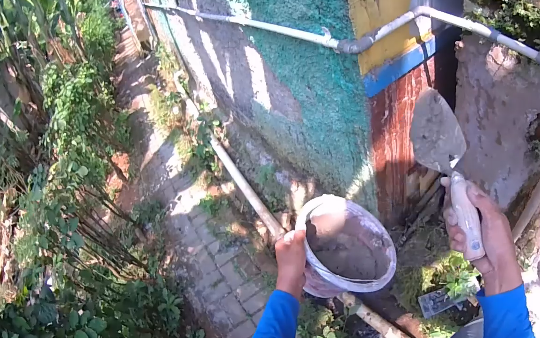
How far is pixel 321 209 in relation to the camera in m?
0.701

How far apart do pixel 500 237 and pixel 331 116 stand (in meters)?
0.709

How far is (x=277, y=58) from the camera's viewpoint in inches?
38.77

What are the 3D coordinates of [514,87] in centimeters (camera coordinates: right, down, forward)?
(60.4, -18.7, 50.7)

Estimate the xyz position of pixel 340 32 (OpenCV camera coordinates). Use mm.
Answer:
(155, -312, 596)

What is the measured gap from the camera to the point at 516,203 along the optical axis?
0.729 m

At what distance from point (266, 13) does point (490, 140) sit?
2.730 feet

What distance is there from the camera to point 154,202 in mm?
2318

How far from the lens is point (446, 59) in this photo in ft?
2.602

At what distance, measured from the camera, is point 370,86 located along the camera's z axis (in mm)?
665

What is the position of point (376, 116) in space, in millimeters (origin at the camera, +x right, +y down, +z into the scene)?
(297, -144, 760)

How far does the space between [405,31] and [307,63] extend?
0.313 meters

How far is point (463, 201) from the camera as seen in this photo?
0.326m

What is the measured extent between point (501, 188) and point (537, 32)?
0.586m

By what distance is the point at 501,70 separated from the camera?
515 millimetres

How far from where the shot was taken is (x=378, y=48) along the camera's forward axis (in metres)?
0.637

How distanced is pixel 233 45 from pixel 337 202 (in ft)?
3.405

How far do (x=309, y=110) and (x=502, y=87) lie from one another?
661 mm
